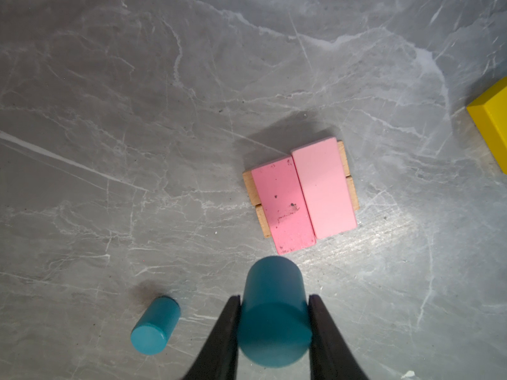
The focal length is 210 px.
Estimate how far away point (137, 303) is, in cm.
19.9
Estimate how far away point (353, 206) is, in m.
0.144
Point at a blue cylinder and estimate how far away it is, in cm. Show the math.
Location: (152, 331)
Edge pixels: (141, 316), (170, 334)
Size in the image = √((170 − 141)² + (334 − 316)²) = 34 px
Physical size ≈ 2.8 cm
Depth = focal length × physical size ÷ size in the image = 210 × 2.8 ÷ 34 = 17.3 cm
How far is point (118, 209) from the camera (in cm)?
17.9
